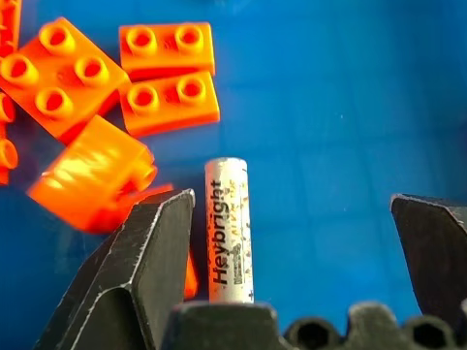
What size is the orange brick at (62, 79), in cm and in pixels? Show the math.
Physical size ≈ 3.1 cm
Opposite edges: (26, 45), (98, 113)
Apparent size = √((98 - 26)² + (113 - 45)²) = 99 px
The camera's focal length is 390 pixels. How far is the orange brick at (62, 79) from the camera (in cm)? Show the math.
Depth = focal length · physical size / apparent size = 390 · 3.1 / 99 = 12.2 cm
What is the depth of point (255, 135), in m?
0.133
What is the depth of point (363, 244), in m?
0.128
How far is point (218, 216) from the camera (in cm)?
11.3
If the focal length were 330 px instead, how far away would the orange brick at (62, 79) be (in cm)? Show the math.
Depth = focal length · physical size / apparent size = 330 · 3.1 / 99 = 10.3 cm
